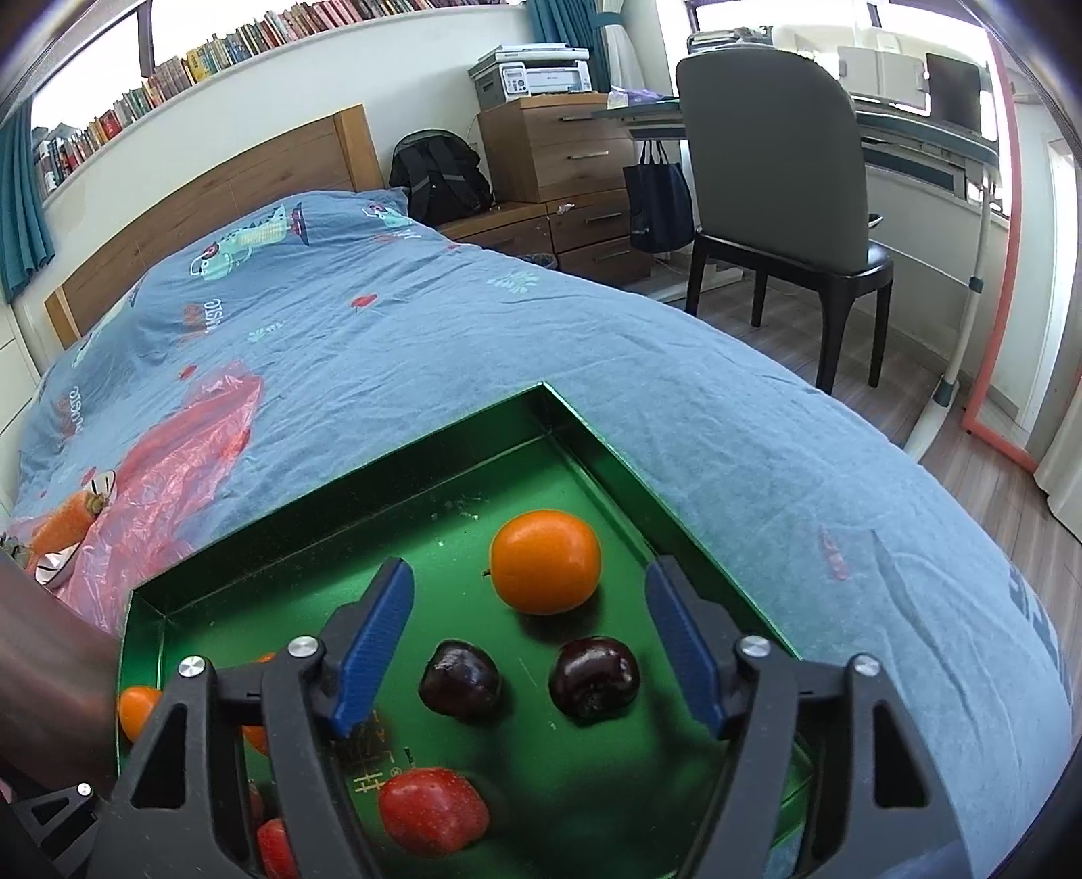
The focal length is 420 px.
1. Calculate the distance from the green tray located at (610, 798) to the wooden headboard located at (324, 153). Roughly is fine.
177 centimetres.
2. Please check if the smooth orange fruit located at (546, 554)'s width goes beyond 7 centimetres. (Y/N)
N.
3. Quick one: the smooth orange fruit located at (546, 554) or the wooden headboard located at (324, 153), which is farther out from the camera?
The wooden headboard.
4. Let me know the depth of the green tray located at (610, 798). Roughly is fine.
10 centimetres.
